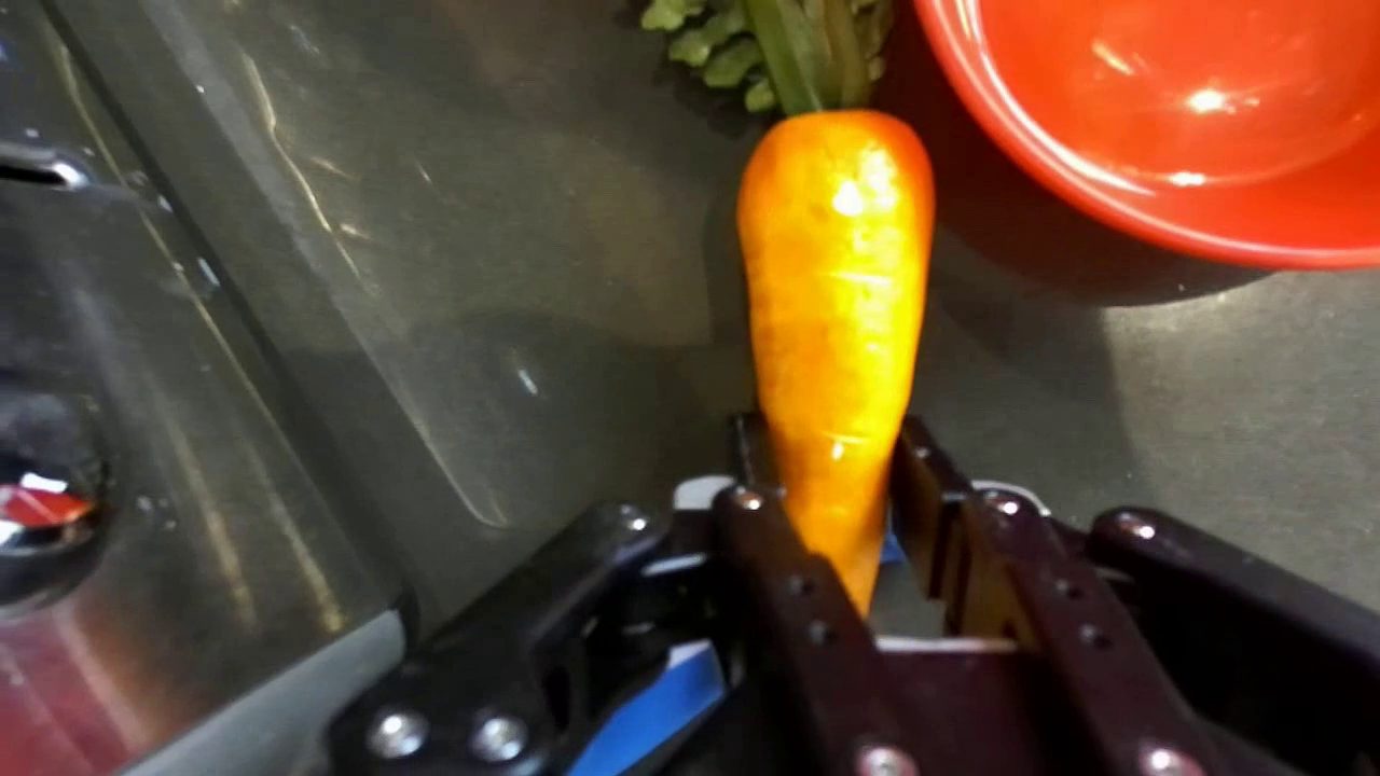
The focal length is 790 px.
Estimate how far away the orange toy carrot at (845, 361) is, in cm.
15.6
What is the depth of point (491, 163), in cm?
20.5
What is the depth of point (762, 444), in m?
0.155
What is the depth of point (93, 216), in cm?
17.0
